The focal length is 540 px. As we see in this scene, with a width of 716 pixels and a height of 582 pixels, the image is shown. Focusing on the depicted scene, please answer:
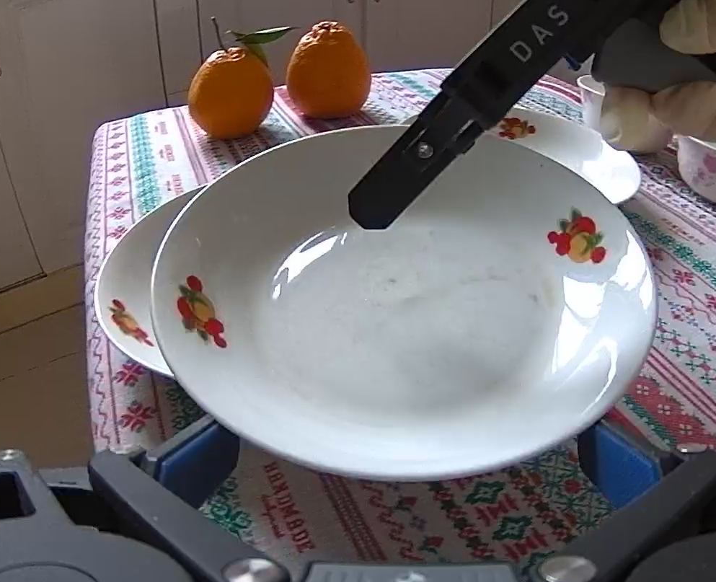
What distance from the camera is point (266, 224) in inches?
8.55

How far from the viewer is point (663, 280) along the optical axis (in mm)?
288

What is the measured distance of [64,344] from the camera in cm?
106.9

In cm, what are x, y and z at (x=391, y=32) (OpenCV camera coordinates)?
(7.0, -61.2, 117.3)

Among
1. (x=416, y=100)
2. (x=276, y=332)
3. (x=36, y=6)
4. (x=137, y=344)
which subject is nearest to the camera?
(x=276, y=332)

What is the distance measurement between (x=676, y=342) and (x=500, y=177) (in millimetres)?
131

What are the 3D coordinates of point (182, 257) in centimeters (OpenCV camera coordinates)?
(-6.3, -1.2, 18.6)

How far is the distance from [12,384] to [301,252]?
1072 mm

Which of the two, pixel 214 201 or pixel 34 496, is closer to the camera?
pixel 34 496

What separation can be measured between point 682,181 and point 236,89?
39.7 centimetres

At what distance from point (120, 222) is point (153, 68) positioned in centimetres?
78.4

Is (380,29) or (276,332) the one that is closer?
(276,332)

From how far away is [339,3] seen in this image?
1.075 meters

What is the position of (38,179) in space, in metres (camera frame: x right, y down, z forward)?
(-0.678, -0.230, 0.972)

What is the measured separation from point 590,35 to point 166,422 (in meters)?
0.212

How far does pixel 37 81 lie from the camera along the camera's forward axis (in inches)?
33.98

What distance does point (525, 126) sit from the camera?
0.427 metres

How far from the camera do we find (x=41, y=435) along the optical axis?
2.905 ft

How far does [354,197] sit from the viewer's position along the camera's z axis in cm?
17.4

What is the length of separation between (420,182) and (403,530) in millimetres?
119

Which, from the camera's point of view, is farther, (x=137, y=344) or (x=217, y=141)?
(x=217, y=141)

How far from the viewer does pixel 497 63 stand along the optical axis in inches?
5.26

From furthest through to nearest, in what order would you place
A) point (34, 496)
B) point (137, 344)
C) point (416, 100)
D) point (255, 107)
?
point (416, 100) → point (255, 107) → point (137, 344) → point (34, 496)
